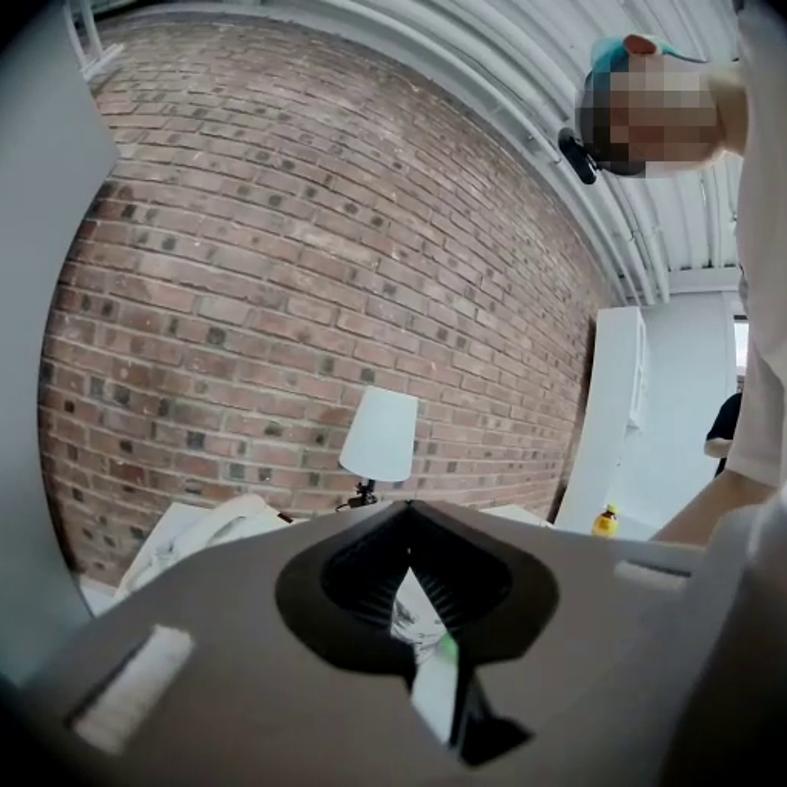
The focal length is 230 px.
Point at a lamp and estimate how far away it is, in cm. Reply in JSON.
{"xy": [377, 452], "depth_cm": 43.5}
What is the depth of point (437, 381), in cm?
70.7
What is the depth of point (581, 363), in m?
1.274
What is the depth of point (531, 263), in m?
0.920
